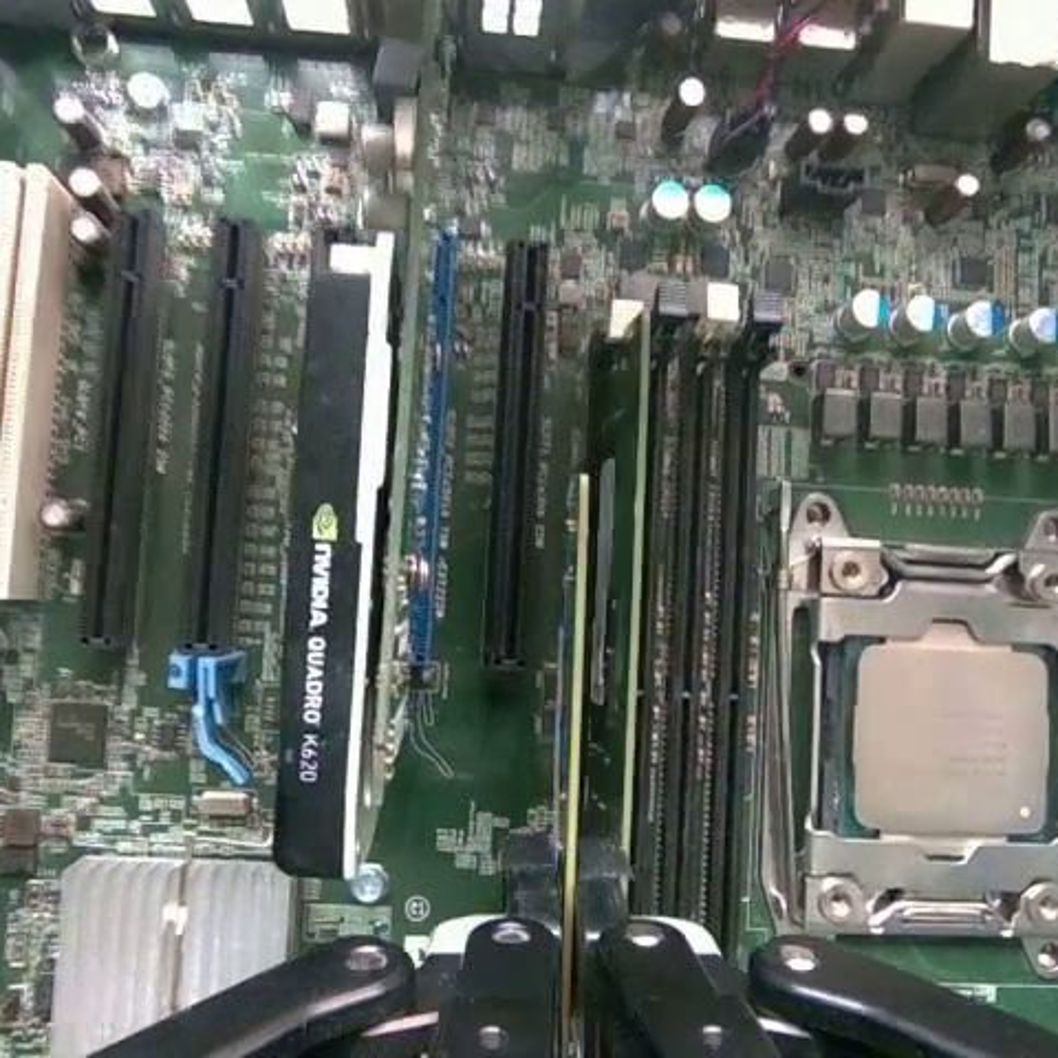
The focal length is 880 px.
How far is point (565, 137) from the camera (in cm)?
19.5
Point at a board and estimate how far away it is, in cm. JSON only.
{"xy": [468, 133], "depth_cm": 19.3}
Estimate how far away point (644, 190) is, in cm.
19.5
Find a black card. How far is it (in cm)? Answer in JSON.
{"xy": [336, 554], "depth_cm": 11.6}
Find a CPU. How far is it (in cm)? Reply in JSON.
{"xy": [948, 735], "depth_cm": 18.5}
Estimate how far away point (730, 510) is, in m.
0.188
